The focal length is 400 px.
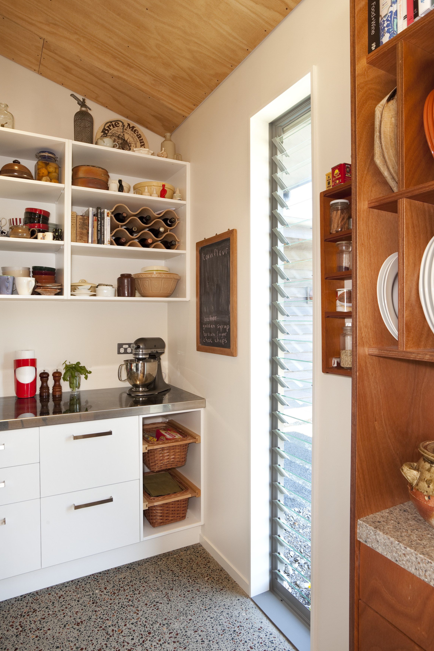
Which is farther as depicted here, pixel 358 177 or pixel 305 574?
pixel 305 574

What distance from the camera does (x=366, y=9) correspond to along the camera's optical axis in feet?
3.39

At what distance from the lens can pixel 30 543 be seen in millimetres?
1983

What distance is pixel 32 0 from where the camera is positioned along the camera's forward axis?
1.98 m

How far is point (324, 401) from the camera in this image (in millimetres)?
1514

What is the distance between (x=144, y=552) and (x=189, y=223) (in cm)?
203

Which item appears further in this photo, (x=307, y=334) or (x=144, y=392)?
(x=144, y=392)

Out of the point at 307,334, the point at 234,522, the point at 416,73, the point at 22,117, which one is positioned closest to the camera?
the point at 416,73

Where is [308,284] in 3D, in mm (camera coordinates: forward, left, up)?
(1802, -412, 184)

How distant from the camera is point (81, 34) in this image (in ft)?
6.99

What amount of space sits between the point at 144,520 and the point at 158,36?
2.79 meters

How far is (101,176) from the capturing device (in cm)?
240

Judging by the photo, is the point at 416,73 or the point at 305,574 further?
the point at 305,574

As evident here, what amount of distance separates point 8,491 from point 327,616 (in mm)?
1509

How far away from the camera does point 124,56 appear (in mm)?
2207

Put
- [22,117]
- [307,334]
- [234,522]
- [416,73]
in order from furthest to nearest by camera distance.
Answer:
[22,117] > [234,522] > [307,334] > [416,73]

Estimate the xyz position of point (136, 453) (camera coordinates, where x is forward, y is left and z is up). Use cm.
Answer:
(226, 46, -72)

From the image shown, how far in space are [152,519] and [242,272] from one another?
1.57m

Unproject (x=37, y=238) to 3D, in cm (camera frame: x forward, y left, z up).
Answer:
(225, 102, 50)

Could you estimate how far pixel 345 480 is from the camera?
4.66 ft

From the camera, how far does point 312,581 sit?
5.18ft

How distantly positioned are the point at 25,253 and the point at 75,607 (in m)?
2.00

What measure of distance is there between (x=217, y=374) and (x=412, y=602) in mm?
1507
